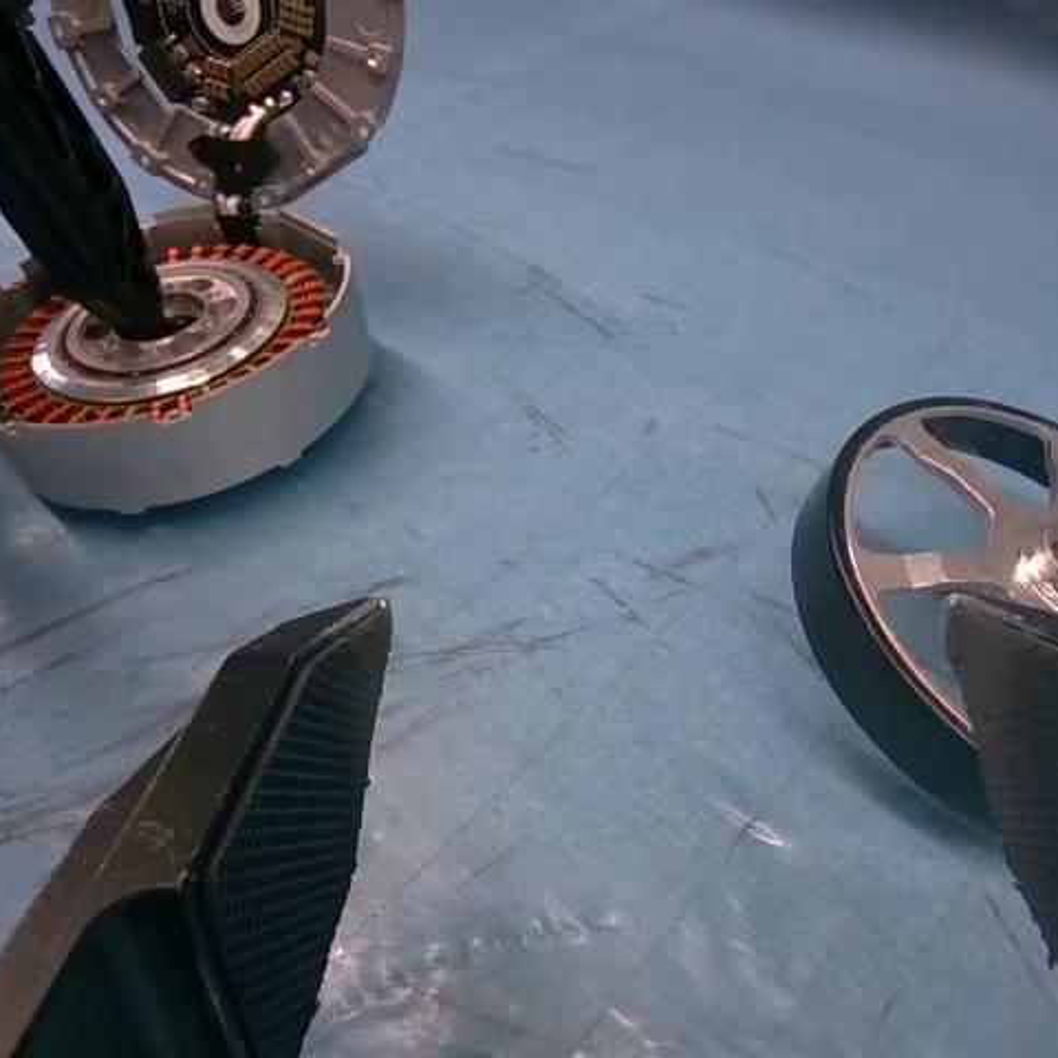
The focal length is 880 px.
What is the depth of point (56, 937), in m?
0.054
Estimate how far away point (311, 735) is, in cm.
7.7
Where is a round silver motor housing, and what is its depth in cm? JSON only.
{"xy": [250, 428], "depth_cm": 19.8}
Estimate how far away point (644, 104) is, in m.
0.352
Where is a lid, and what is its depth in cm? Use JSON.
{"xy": [214, 65], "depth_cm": 22.0}
